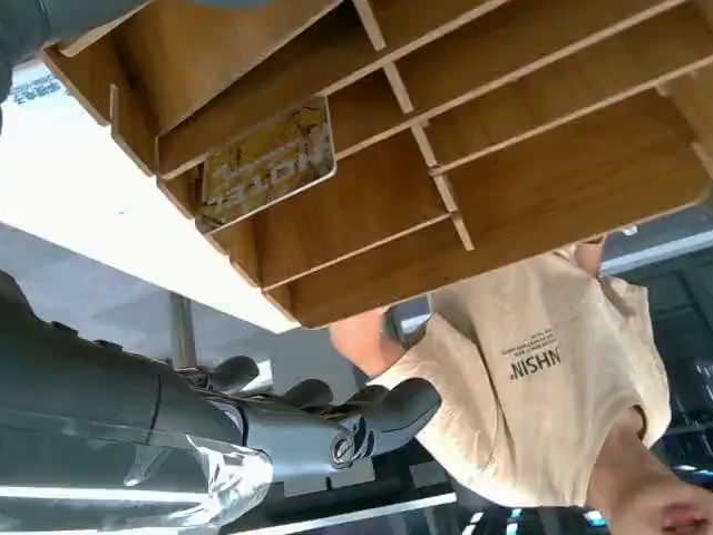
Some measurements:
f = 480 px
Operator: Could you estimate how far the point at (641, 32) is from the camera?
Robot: The camera sees the point at (641, 32) at a depth of 182 millimetres.
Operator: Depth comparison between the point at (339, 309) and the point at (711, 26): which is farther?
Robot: Of the two, the point at (339, 309) and the point at (711, 26), the farther is the point at (339, 309).
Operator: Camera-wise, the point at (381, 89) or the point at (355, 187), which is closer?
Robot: In the depth comparison of the point at (381, 89) and the point at (355, 187), the closer one is the point at (381, 89).
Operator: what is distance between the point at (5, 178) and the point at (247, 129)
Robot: A straight line from the point at (5, 178) to the point at (247, 129) would be 182 millimetres long.
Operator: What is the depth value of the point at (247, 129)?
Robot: The depth of the point at (247, 129) is 174 millimetres.
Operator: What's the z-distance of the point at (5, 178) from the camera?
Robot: The camera is separated from the point at (5, 178) by 258 millimetres.
